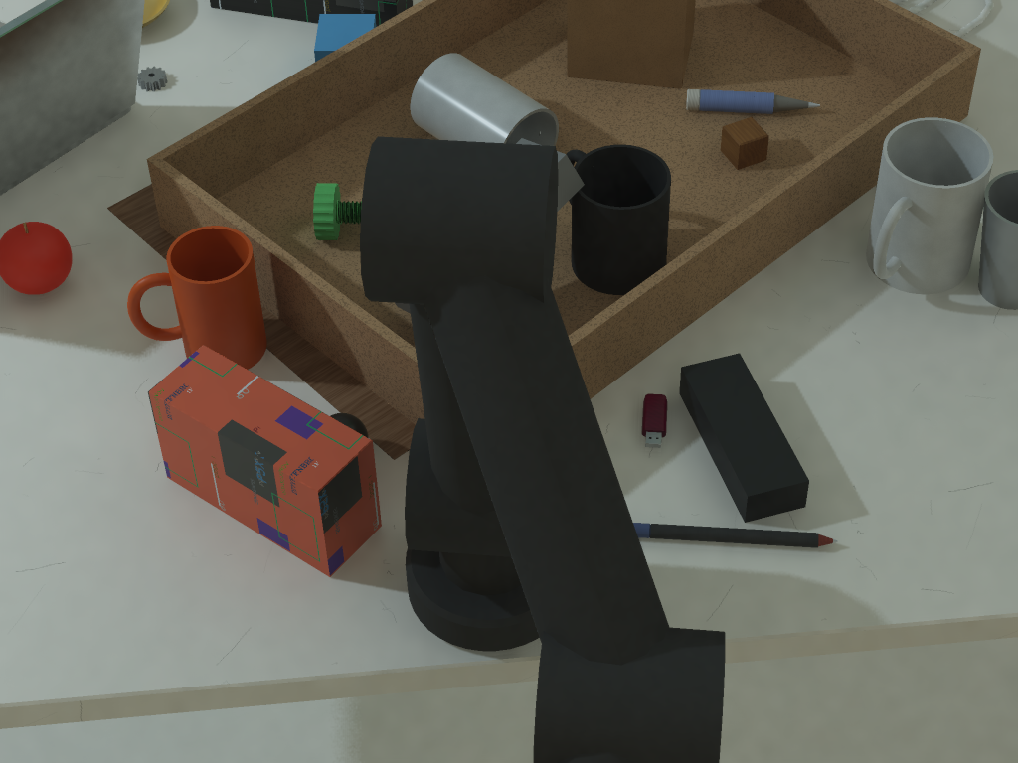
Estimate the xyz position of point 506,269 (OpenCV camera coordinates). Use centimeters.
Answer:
(-0.1, -5.9, 101.0)

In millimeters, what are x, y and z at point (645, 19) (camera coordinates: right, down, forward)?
(121, -321, 1698)

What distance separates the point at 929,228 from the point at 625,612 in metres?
0.615

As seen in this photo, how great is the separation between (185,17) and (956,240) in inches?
30.57

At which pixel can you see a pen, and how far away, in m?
[732, 535], 1.384 m

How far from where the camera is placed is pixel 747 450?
1.413 meters

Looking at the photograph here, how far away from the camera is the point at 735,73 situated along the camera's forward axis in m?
1.762

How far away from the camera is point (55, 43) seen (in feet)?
5.122

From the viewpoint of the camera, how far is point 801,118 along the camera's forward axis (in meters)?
1.715

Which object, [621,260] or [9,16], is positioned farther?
[9,16]

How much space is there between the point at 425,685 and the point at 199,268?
393 millimetres

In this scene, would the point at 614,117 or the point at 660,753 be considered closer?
the point at 660,753

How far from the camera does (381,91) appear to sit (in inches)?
68.42

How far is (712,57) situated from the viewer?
1779 mm

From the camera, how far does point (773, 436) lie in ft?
4.663

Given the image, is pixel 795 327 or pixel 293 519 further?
pixel 795 327

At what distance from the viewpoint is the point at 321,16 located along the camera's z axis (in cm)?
175.9

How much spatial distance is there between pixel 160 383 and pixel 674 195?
0.503 metres
